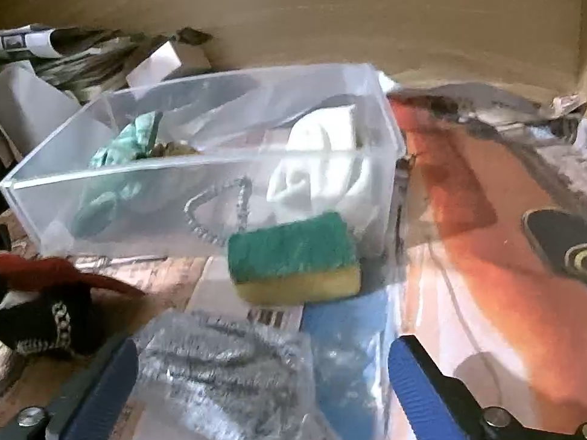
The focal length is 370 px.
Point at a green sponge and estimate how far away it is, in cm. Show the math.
Position in the image: (293, 255)
Edge pixels: (230, 275), (356, 251)
Size in the image = sqrt((356 - 230)**2 + (275 - 251)**2) = 128 px
Actual size ~ 6.2 cm
Depth = focal length * actual size / size in the image = 370 * 6.2 / 128 = 17.9 cm
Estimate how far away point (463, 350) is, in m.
0.15
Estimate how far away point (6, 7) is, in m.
0.40
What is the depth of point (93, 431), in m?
0.07
